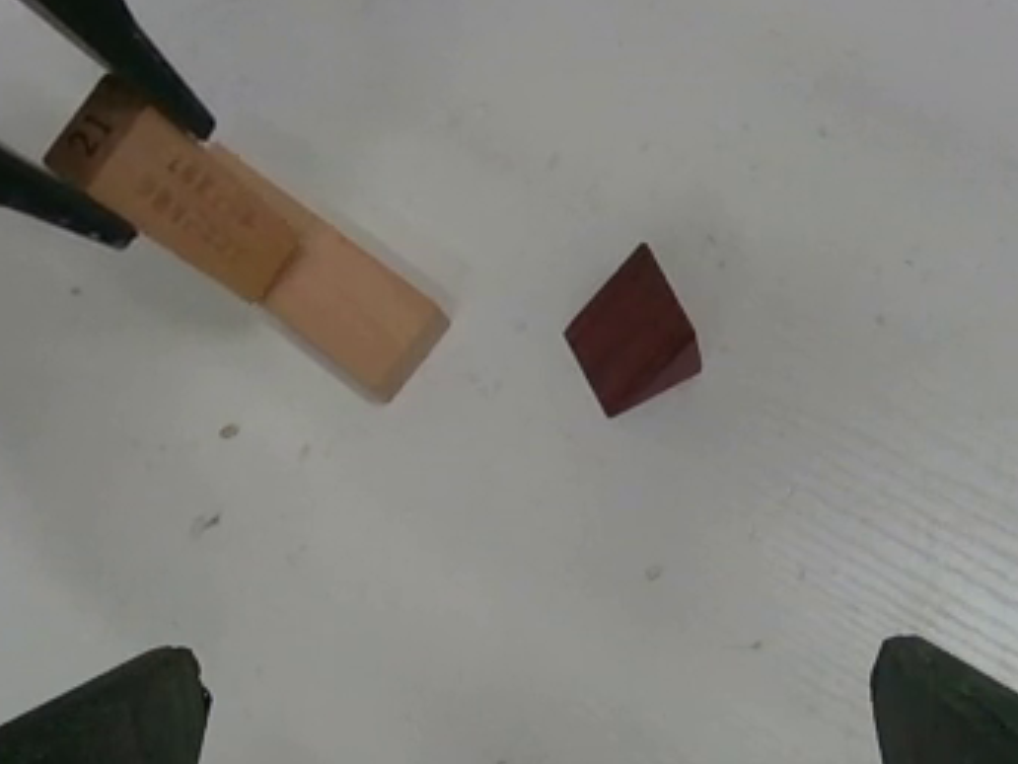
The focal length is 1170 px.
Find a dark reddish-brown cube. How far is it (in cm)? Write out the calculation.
Location: (634, 339)
Edges: (603, 287), (661, 391)
Size in pixels = √((661 - 603)² + (391 - 287)²) = 119 px
Actual size ≈ 3.2 cm
Depth = focal length × actual size / size in pixels = 1170 × 3.2 / 119 = 31.5 cm
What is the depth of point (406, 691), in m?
0.313
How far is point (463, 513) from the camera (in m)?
0.320
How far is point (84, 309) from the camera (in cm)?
35.2
